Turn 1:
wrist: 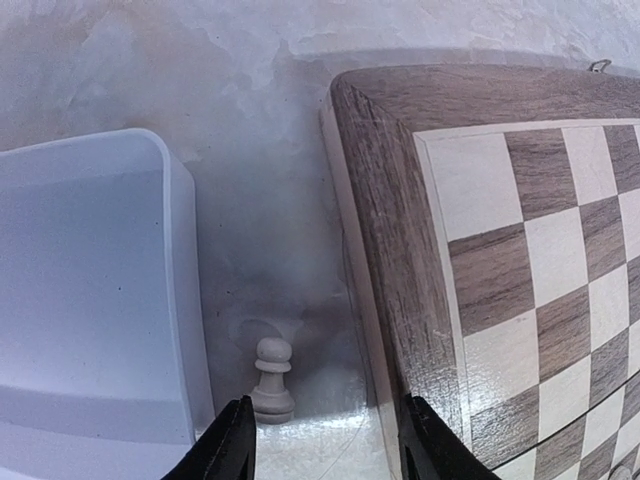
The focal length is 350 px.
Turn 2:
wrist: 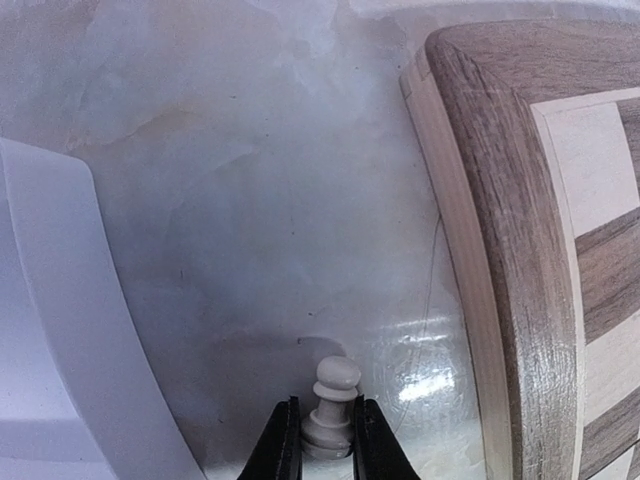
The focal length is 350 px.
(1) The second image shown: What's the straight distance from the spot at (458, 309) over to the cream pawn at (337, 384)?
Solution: About 40 millimetres.
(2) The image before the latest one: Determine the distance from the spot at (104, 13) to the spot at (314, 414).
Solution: About 179 millimetres.
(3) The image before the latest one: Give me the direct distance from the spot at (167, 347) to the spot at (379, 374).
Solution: About 72 millimetres.
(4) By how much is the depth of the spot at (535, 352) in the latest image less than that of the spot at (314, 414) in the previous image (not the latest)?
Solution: 46 millimetres.
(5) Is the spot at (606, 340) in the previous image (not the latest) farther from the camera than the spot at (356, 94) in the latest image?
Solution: Yes.
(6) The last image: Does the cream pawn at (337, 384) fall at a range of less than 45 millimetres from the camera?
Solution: No.
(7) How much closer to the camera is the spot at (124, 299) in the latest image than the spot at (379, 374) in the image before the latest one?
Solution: 21 millimetres.
